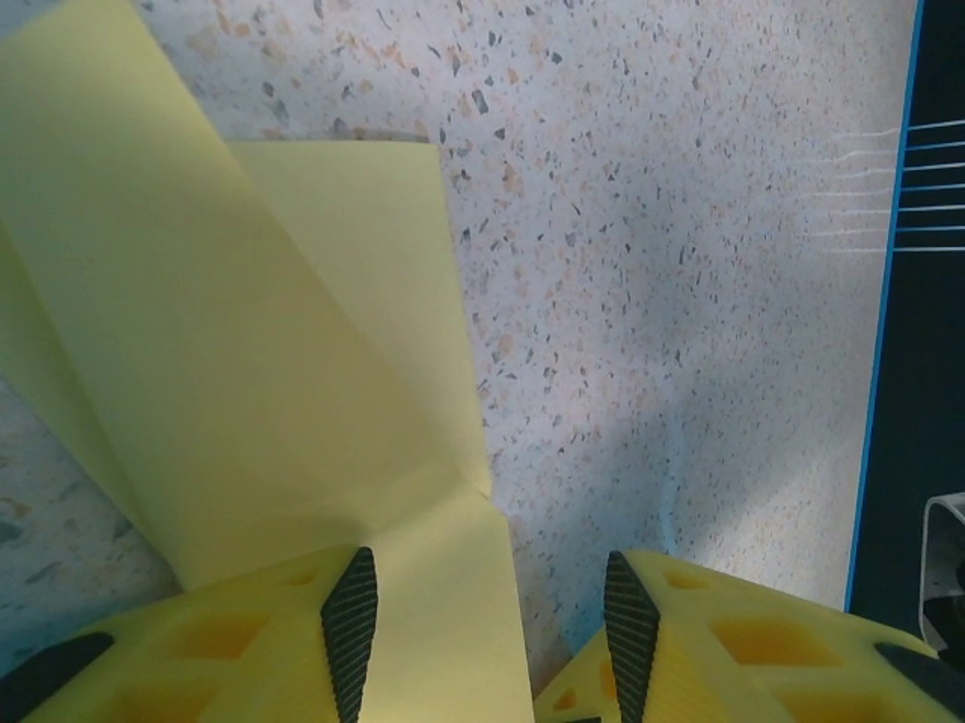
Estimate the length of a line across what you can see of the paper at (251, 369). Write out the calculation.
Actual span ≈ 6.7 cm
Edges: (37, 411), (464, 328)
Apparent span = sqrt((464 - 37)^2 + (411 - 328)^2) = 435 px
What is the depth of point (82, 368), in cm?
6.6
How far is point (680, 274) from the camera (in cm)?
18.6
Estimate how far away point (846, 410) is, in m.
0.421
